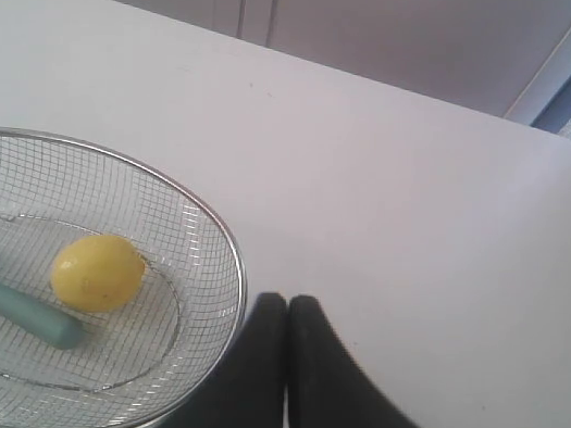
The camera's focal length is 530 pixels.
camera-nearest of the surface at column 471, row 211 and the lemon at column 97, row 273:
lemon at column 97, row 273
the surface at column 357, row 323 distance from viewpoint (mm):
461
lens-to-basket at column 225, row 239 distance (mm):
420
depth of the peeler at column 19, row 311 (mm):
418
